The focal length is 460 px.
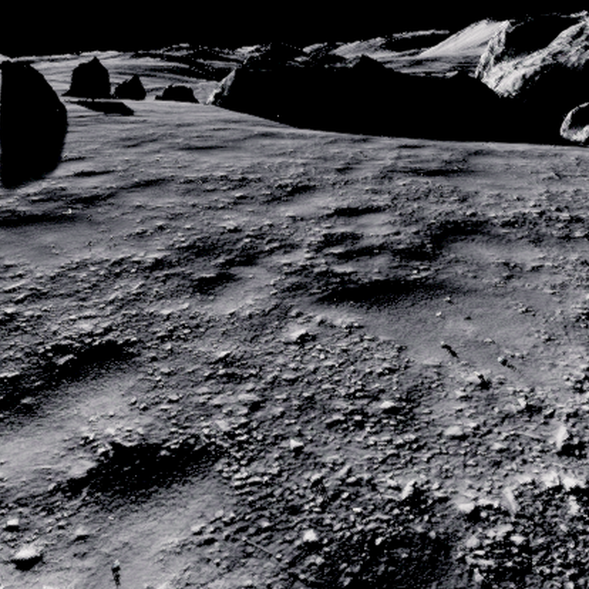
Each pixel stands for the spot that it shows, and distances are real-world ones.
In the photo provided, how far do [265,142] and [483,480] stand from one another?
7.88 m

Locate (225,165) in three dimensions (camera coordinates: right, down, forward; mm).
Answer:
(-1155, -2080, 7335)

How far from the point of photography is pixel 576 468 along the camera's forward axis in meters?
2.38

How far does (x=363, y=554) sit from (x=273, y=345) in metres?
1.51

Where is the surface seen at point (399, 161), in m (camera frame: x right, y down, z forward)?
(1.67, -2.20, 7.89)

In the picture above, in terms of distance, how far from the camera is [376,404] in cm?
269

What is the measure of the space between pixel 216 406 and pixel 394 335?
1.41m

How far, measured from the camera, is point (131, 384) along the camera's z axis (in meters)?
2.72

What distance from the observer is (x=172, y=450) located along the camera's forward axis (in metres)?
2.30

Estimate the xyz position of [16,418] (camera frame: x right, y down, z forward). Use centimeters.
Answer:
(-160, 71, 241)

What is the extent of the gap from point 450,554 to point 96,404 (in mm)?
1953

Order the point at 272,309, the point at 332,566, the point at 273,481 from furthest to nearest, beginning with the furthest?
the point at 272,309, the point at 273,481, the point at 332,566

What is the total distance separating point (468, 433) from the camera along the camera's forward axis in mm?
2541

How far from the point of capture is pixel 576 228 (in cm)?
522

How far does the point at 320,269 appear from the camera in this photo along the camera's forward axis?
4.20 meters

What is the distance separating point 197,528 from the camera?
1.94 meters

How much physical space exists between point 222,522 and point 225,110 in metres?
15.4

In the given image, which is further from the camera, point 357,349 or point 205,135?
point 205,135

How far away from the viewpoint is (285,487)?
2158mm

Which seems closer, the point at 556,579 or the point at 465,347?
the point at 556,579

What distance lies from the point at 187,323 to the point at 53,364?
0.97 meters

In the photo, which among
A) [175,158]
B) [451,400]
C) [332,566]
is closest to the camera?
[332,566]

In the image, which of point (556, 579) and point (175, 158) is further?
point (175, 158)
